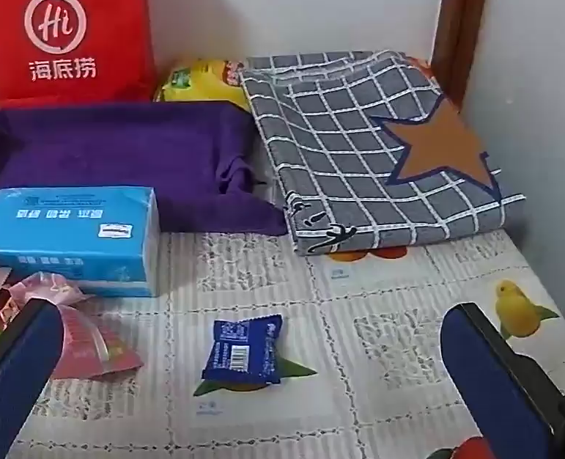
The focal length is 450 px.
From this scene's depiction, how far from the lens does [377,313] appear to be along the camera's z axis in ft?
1.186

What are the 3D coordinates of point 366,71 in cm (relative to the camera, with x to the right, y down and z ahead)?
(11.7, -21.2, 58.0)

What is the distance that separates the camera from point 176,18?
58.3 centimetres

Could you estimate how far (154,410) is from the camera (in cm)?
27.9

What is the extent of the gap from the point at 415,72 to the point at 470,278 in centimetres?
30.9

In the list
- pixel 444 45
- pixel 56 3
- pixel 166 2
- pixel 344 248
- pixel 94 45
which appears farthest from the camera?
pixel 444 45

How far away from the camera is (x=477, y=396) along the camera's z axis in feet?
0.292

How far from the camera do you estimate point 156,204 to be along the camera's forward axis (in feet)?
1.287

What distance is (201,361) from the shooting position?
0.318 metres

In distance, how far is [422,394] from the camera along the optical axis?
0.302m

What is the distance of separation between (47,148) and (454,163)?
489 mm

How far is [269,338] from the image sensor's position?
12.68 inches

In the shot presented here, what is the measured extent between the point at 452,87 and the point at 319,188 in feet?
1.344

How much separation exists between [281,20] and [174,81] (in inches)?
7.36

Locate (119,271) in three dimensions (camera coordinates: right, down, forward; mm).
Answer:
(-123, 34, 329)

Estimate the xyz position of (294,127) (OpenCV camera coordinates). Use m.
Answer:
(0.014, -0.115, 0.501)

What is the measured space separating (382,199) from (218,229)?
0.161 meters

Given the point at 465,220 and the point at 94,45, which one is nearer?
the point at 465,220

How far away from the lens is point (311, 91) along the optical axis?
576 mm

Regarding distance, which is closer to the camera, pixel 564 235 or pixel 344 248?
pixel 344 248

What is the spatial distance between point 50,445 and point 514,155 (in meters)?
0.634

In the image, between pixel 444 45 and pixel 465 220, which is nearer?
pixel 465 220

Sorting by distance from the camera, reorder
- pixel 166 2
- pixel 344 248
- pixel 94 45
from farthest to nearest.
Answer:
pixel 166 2 → pixel 94 45 → pixel 344 248
